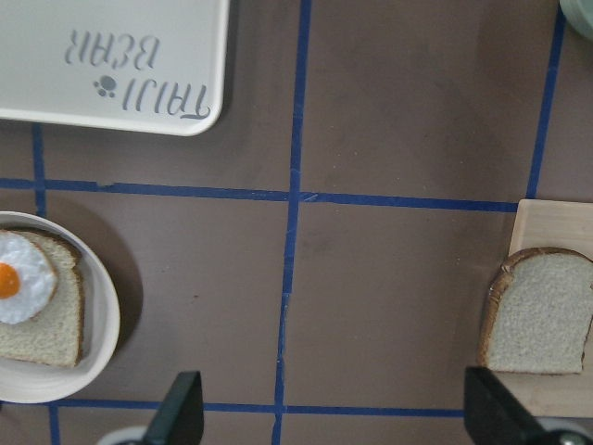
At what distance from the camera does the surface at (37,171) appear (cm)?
approx. 40.9 centimeters
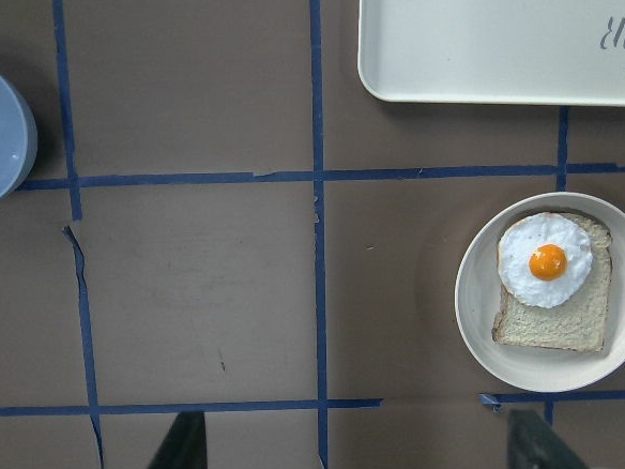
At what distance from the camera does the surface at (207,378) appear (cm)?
approx. 52.0 centimeters
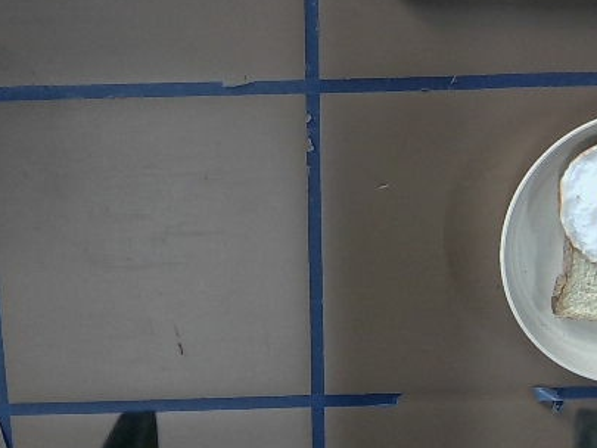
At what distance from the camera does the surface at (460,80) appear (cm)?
approx. 48.4 centimeters
